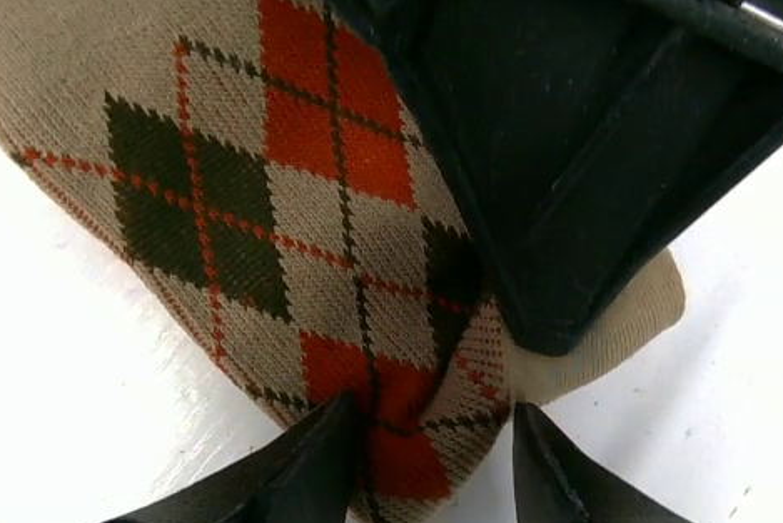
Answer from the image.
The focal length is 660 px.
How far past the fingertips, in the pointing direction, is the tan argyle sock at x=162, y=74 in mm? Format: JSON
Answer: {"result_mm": 47}
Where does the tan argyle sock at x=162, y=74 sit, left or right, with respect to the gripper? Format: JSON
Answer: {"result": "left"}
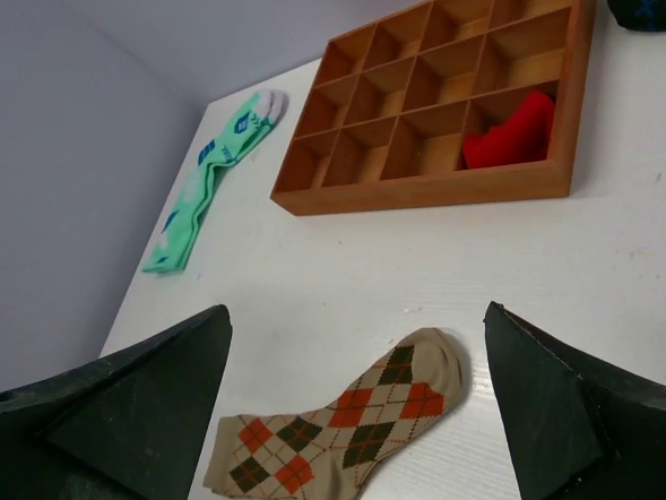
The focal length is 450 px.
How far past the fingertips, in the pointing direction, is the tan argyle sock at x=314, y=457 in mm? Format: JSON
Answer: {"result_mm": 40}
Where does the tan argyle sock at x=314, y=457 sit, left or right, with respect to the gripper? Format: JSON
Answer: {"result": "left"}
